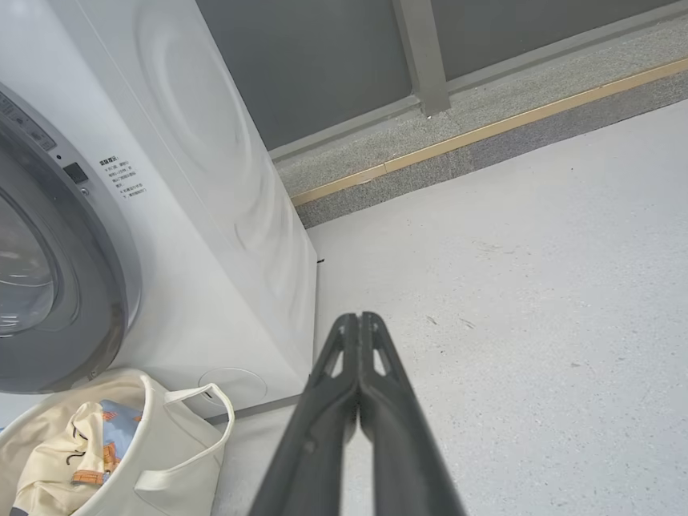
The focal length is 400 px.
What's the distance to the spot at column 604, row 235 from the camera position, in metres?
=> 0.760 m
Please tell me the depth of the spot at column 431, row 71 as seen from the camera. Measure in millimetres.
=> 1199 mm
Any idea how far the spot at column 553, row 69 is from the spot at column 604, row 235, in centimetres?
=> 73.0 cm
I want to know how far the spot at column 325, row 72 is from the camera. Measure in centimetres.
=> 127.0 cm
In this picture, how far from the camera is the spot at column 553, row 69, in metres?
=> 1.218 m
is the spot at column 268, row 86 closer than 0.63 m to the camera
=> no
